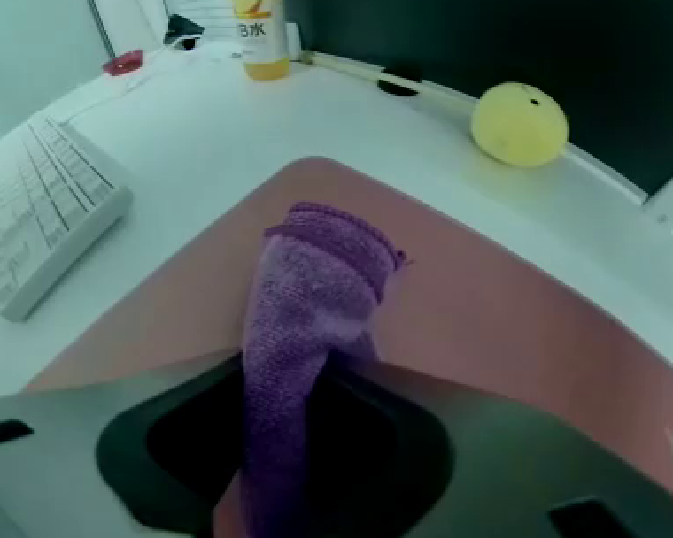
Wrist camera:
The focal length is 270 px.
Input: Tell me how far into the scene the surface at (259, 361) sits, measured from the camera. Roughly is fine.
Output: 8 centimeters
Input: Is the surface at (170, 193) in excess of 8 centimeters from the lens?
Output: yes
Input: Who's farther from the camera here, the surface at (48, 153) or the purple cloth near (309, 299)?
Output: the surface at (48, 153)
